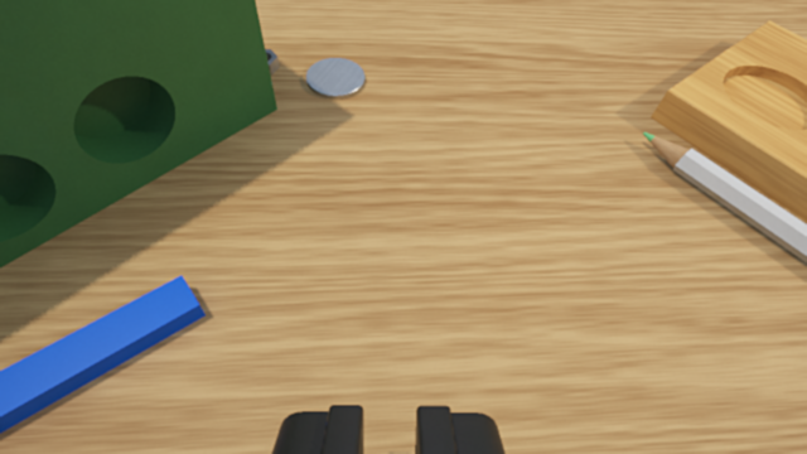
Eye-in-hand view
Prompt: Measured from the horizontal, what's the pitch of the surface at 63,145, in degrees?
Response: 90

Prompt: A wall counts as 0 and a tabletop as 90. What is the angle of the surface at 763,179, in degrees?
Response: 0

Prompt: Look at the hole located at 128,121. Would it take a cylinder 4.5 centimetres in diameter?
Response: No

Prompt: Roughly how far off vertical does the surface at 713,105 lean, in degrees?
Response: 90

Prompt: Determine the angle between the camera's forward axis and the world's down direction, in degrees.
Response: 35

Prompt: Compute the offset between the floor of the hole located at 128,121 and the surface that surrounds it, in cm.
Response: 1.4

